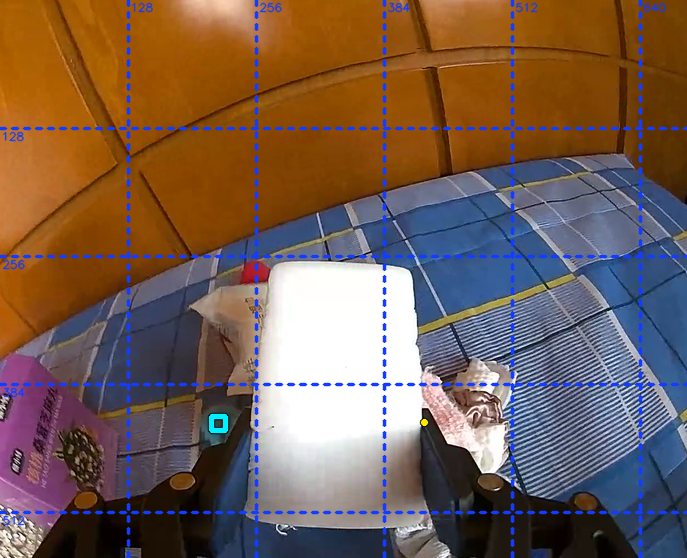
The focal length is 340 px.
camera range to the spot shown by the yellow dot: 9.7 cm
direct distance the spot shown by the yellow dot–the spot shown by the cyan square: 11.0 cm
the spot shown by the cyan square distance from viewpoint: 15.4 cm
